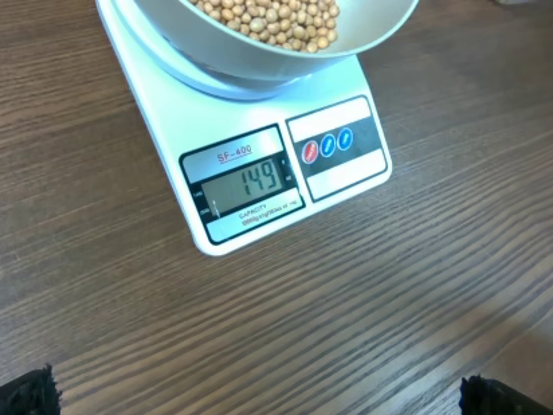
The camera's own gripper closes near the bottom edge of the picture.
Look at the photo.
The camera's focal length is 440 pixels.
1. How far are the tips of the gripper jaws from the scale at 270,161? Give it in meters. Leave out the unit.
0.191
